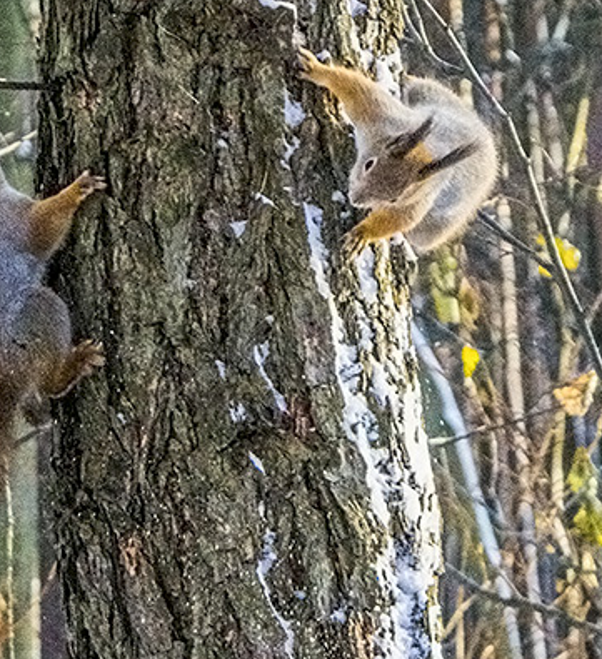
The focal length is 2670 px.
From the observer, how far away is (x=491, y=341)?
56.2ft

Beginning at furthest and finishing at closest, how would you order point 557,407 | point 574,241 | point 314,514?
point 574,241 → point 557,407 → point 314,514

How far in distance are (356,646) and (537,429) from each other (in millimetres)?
11922

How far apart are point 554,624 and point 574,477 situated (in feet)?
23.3

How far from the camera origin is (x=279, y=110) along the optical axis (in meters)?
4.46

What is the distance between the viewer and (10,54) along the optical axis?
11626mm

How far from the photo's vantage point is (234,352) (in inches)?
170

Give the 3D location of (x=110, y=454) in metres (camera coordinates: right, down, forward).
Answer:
(-0.31, 0.21, 4.42)

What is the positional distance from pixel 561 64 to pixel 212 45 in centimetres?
1500

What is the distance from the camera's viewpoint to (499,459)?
15.9m

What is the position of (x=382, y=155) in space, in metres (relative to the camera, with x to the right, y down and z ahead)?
(0.15, -0.33, 5.03)

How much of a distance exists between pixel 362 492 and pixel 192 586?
0.32 meters

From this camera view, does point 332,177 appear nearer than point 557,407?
Yes

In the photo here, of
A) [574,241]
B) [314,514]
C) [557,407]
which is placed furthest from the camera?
[574,241]

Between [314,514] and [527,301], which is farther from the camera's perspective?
[527,301]

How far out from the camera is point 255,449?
429 cm

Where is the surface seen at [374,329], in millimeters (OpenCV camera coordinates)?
(125, 0, 4547)

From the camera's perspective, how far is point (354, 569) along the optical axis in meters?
4.31

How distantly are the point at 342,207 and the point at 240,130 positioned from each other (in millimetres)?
248

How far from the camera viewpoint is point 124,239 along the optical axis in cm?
446

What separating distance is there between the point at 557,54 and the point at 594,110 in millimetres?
748

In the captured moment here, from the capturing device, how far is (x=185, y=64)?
173 inches

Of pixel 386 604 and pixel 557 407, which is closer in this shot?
pixel 386 604
